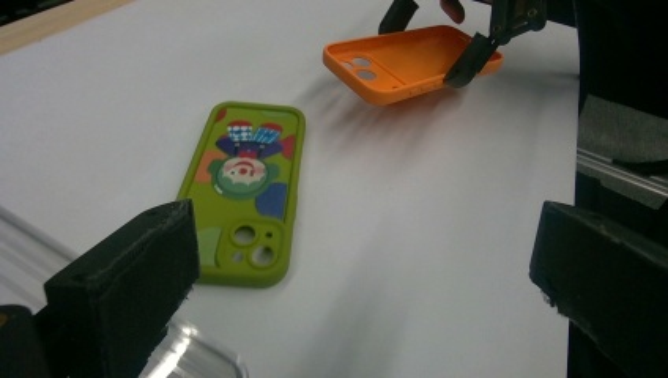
Question: width of the green phone case at (241, 177)?
Answer: roughly 2.9 inches

Question: What distance is the orange case at (393, 66) from the camera at?
Answer: roughly 11.1 inches

Question: What's the depth to the green phone case at (241, 177)?
Answer: roughly 9.2 inches

